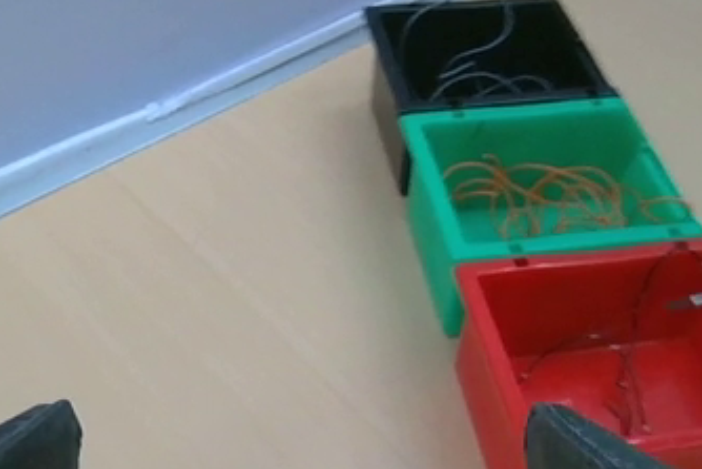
fingertip-to-red bin near [644, 381] lateral offset (meters): right: 0.18
viewer distance to the red bin near [644, 381] (meters): 0.47
